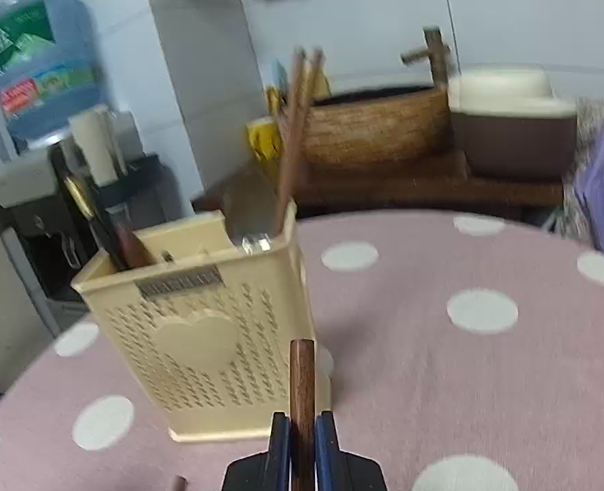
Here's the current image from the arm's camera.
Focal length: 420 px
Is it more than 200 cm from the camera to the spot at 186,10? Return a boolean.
false

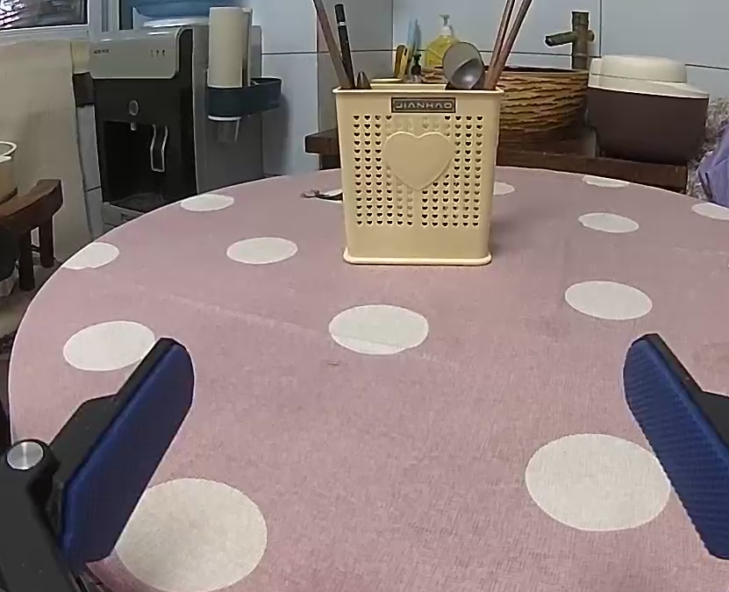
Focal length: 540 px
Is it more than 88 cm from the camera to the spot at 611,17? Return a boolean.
true

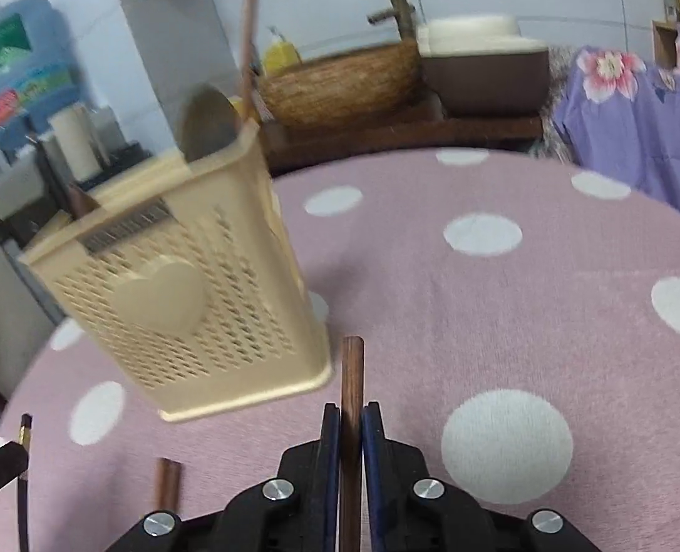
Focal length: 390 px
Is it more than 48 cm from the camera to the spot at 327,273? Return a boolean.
false

